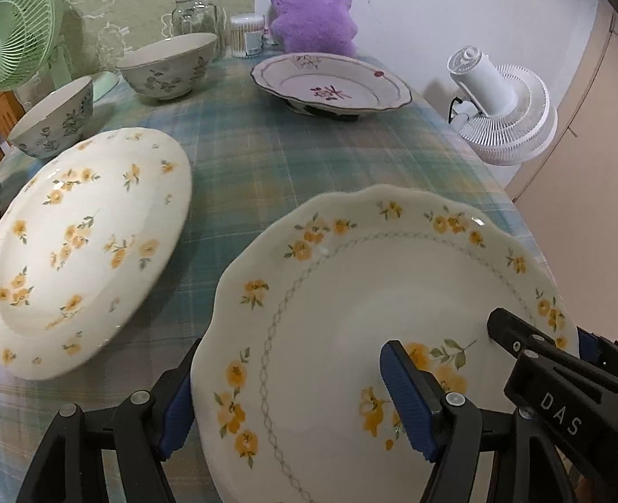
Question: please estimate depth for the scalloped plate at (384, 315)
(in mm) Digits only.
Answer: 140

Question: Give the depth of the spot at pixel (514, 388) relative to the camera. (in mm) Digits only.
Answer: 72

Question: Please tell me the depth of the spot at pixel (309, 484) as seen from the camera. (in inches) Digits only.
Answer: 3.4

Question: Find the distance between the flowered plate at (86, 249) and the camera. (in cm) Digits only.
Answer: 14.6

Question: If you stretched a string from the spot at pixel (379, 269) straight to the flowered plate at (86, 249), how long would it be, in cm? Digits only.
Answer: 19.6

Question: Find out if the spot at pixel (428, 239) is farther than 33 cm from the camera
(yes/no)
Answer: no

